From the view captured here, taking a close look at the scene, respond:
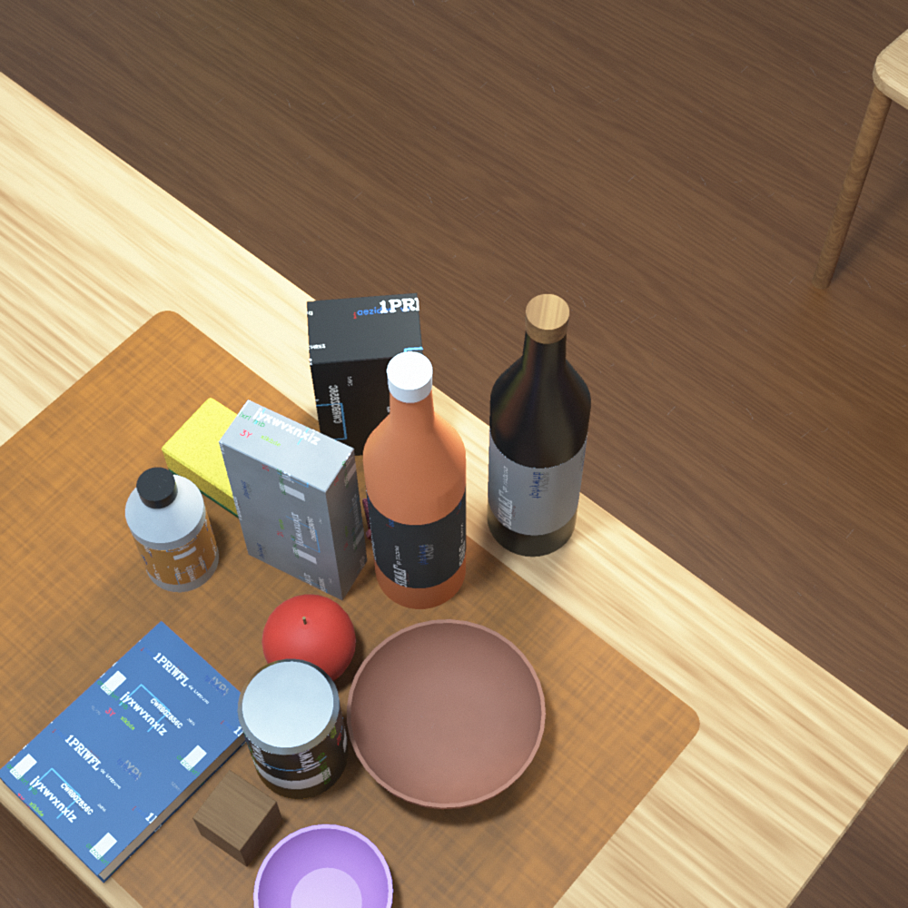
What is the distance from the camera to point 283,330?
4.702ft

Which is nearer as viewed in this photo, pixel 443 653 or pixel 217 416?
pixel 443 653

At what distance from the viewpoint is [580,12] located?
2708 mm

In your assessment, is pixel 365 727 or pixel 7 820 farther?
pixel 7 820

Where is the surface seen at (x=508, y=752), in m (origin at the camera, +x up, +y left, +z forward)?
(-0.232, -0.042, 1.217)

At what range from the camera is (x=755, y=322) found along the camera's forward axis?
2377 mm

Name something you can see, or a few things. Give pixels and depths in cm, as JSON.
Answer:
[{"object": "bowl", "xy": [446, 714], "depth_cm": 124.1}]

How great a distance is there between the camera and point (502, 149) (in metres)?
2.553

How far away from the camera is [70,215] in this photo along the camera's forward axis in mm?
1502

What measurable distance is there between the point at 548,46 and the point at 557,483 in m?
1.626

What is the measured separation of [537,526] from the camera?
1267mm

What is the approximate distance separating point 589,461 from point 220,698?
3.642 feet

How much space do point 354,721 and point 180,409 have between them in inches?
13.80

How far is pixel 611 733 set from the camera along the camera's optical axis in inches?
48.66

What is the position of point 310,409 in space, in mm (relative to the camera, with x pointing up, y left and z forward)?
(39, 127, 1390)

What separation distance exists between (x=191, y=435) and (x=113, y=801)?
316 mm

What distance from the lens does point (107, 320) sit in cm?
144.0

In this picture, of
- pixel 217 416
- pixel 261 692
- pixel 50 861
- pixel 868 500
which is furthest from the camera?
pixel 868 500
